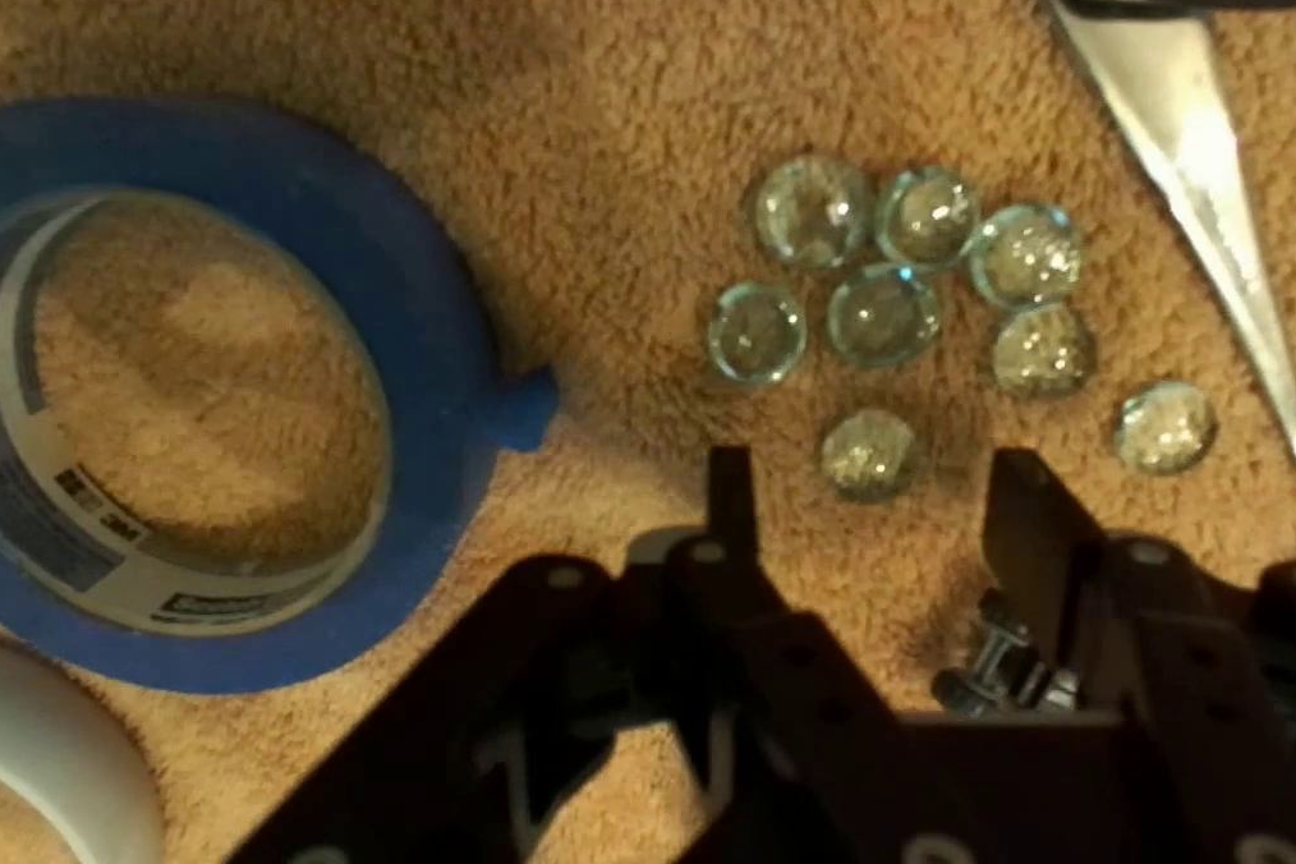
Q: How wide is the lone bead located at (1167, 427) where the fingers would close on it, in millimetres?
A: 18 mm, roughly.
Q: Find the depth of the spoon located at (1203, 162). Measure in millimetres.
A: Estimated at 159 mm.
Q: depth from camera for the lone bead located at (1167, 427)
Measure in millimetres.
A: Somewhere near 177 mm.
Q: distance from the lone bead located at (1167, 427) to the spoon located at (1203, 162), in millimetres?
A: About 49 mm, straight-line.
